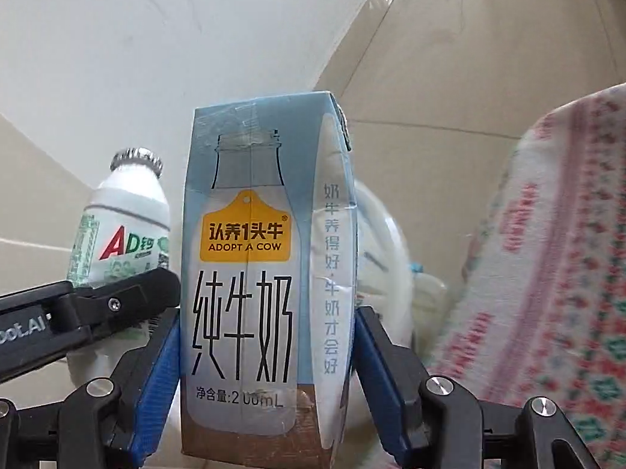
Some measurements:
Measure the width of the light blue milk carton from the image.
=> 0.048 metres
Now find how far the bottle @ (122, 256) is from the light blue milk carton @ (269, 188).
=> 0.069 metres
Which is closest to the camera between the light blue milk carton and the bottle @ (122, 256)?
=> the light blue milk carton
